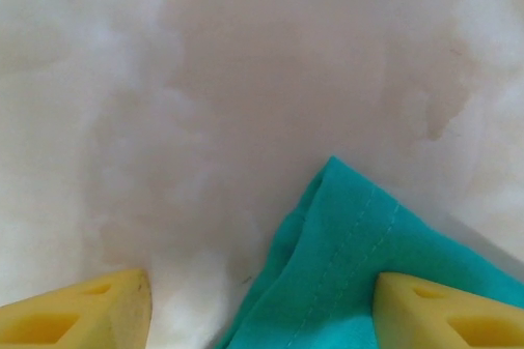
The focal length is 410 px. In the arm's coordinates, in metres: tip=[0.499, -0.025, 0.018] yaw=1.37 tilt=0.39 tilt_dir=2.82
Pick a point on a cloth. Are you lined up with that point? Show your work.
Cloth: at (302, 330)
Spot straight below the gripper: (263, 290)
Offset right in the picture: about 0.009 m
Offset up in the picture: about -0.009 m
Picture right, in the arm's axes = (cos(yaw), sin(yaw)) = (cos(1.37), sin(1.37)) = (0.199, 0.980)
Picture up, in the arm's axes = (-sin(yaw), cos(yaw)) = (-0.980, 0.199)
Move = offset right * picture right + offset up * picture up = 0.009 * (0.199, 0.980) + (-0.009) * (-0.980, 0.199) = (0.011, 0.007) m
New position = tip + move = (0.499, -0.025) + (0.011, 0.007) = (0.510, -0.018) m
Distance to move = sqrt(0.011^2 + 0.007^2) = 0.013 m
Lined up (within 0.02 m)? 0.013 < 0.02, so yes
